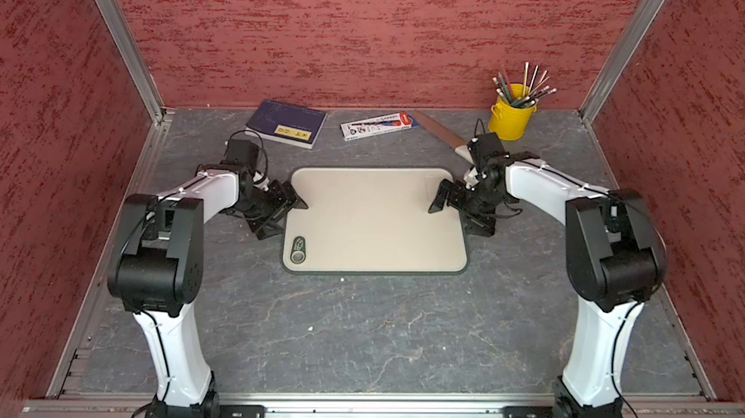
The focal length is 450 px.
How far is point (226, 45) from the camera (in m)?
1.108
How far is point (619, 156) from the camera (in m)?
1.147
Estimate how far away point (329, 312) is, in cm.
88.6
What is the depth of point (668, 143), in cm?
97.6
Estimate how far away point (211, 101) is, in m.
1.256
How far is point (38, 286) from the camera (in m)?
0.805
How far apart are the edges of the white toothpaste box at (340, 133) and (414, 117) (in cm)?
20.5
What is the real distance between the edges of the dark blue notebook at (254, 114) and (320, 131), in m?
0.186
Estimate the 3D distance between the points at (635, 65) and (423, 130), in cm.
52.6
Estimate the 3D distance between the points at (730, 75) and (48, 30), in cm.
124.0
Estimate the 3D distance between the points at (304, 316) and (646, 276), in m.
0.591
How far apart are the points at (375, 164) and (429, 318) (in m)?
0.401
